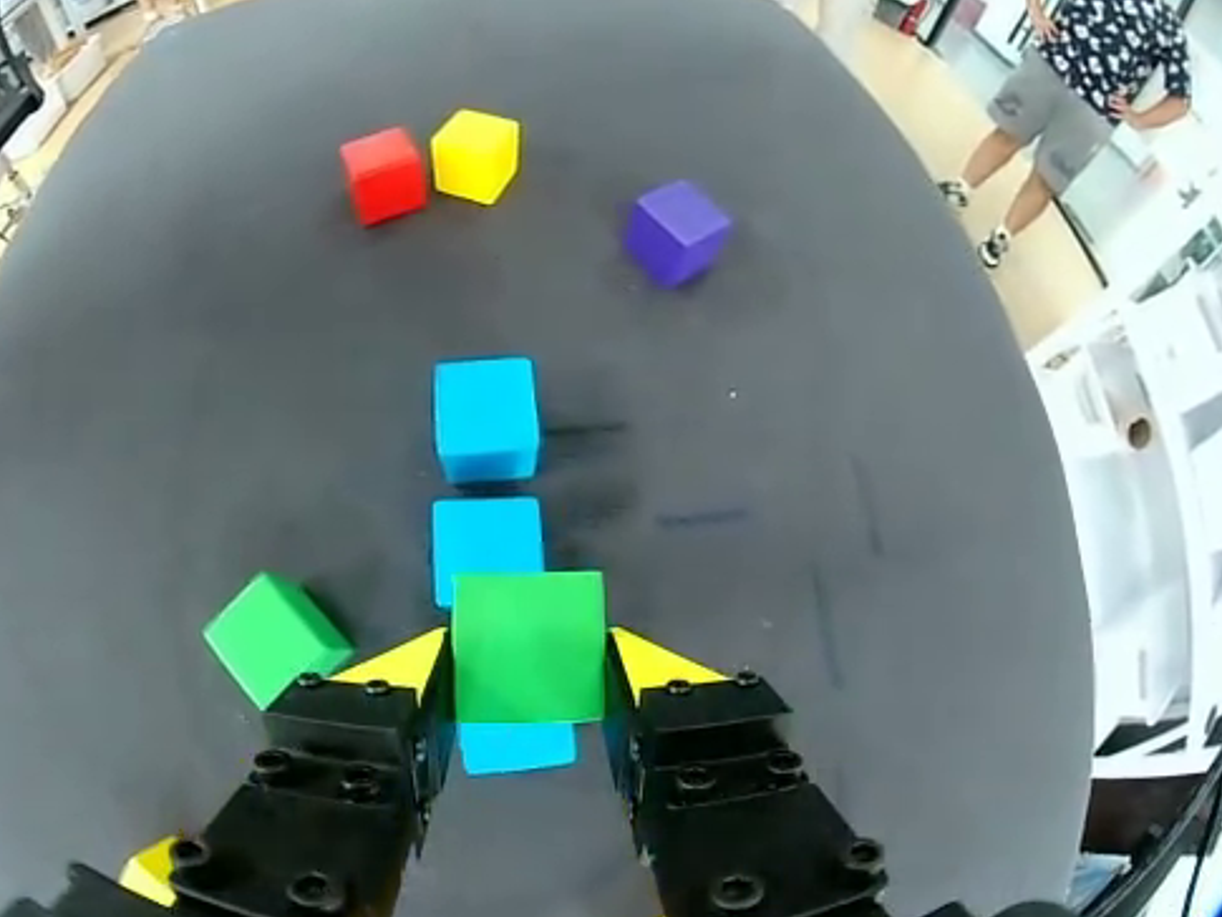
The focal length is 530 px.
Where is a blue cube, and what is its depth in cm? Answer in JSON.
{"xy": [485, 396], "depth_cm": 15.9}
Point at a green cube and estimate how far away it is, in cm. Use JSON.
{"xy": [527, 631], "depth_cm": 9.3}
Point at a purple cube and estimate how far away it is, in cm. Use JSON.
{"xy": [679, 227], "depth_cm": 19.1}
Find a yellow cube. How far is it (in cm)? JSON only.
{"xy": [477, 144], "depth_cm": 20.2}
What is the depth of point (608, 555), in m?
0.173
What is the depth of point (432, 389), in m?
0.190
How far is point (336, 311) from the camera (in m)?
0.200
